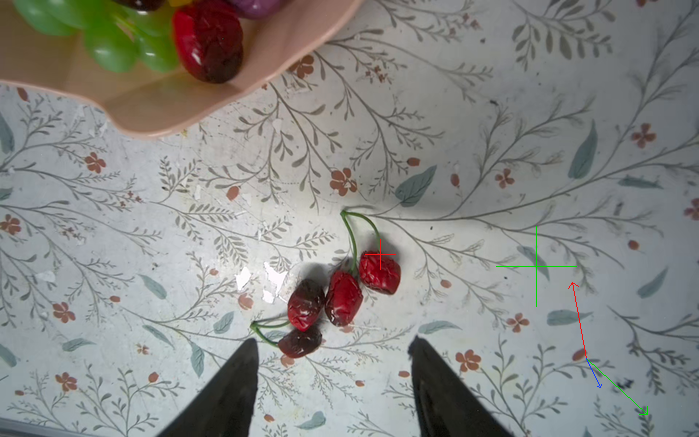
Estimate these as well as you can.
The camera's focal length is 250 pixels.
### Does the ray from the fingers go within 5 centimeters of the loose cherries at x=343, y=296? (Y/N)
Y.

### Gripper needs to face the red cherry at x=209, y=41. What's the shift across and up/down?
5.1 centimeters to the left; 10.1 centimeters up.

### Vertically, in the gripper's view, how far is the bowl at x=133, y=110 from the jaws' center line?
7.6 centimeters up.

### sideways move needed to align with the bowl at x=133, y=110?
9.2 centimeters to the left.

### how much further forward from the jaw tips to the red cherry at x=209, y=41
5.9 centimeters.

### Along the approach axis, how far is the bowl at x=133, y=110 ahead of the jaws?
6.0 centimeters.

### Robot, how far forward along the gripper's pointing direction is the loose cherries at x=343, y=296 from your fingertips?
6.0 centimeters.

